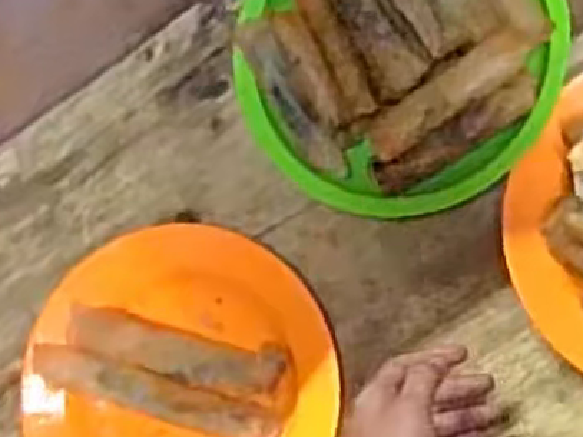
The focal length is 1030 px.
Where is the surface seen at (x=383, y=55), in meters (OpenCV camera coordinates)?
(0.056, -0.099, 0.622)

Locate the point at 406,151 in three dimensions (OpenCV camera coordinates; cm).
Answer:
(7.1, -4.1, 62.3)

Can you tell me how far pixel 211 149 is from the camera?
0.71 metres

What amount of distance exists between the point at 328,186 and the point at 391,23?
0.354ft

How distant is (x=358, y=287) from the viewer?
665 millimetres

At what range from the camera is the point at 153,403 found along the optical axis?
2.212 ft

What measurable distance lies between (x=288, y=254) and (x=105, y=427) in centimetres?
16.7

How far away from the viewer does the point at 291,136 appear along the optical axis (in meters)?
0.65

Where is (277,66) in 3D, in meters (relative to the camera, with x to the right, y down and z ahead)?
(-0.007, -0.094, 0.649)

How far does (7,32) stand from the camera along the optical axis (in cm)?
65.6

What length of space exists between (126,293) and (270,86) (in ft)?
0.54

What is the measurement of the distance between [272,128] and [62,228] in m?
0.19

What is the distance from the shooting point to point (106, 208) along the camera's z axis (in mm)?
732

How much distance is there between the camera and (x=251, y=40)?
661 millimetres

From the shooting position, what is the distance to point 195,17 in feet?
2.38

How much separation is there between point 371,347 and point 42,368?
0.22 metres

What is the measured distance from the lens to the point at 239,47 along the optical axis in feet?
2.19

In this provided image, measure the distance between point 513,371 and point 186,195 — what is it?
0.25 m
